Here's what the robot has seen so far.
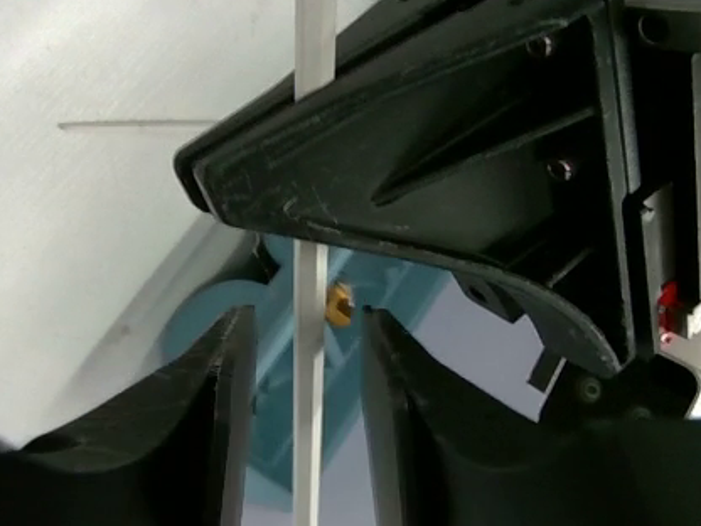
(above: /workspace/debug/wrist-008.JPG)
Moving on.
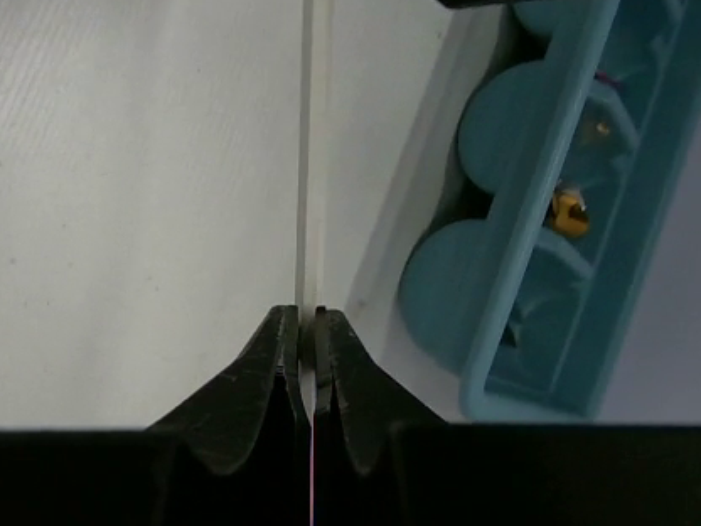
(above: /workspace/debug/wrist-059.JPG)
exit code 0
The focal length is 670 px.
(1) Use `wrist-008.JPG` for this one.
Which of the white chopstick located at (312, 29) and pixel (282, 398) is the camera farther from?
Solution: Pixel (282, 398).
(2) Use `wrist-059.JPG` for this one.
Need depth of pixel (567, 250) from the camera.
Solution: 0.516 metres.
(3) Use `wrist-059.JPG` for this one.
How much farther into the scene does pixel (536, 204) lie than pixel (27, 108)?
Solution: 0.172 metres.
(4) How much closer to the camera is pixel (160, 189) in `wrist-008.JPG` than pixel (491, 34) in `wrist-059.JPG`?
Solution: 0.099 metres.
